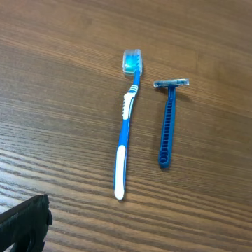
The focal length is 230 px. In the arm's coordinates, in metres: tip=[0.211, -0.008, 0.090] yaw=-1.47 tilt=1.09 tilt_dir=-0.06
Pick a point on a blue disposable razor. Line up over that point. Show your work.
Blue disposable razor: pixel (166, 122)
Spot straight below the gripper: (119, 242)
Gap right in the image ≈ 0.038 m
Gap up in the image ≈ 0.121 m
Image right, in the arm's axes = (cos(yaw), sin(yaw)) = (cos(-1.47), sin(-1.47)) = (0.101, -0.995)
Image up, in the arm's axes = (-sin(yaw), cos(yaw)) = (0.995, 0.101)
Move = gap right × image right + gap up × image up = 0.038 × (0.101, -0.995) + 0.121 × (0.995, 0.101) = (0.124, -0.026) m
Goal = tip + move = (0.211, -0.008) + (0.124, -0.026) = (0.335, -0.034) m
Distance to move = √(0.124² + (-0.026)²) = 0.127 m
Lined up before the move (within 0.02 m)? 0.127 ≥ 0.02, so no
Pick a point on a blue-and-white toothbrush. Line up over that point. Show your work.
Blue-and-white toothbrush: pixel (122, 133)
Spot straight below the gripper: (119, 242)
Gap right in the image ≈ -0.008 m
Gap up in the image ≈ 0.096 m
Image right, in the arm's axes = (cos(yaw), sin(yaw)) = (cos(-1.47), sin(-1.47)) = (0.101, -0.995)
Image up, in the arm's axes = (-sin(yaw), cos(yaw)) = (0.995, 0.101)
Move = gap right × image right + gap up × image up = -0.008 × (0.101, -0.995) + 0.096 × (0.995, 0.101) = (0.095, 0.018) m
Goal = tip + move = (0.211, -0.008) + (0.095, 0.018) = (0.306, 0.010) m
Distance to move = √(0.095² + 0.018²) = 0.097 m
Lined up before the move (within 0.02 m)? 0.097 ≥ 0.02, so no
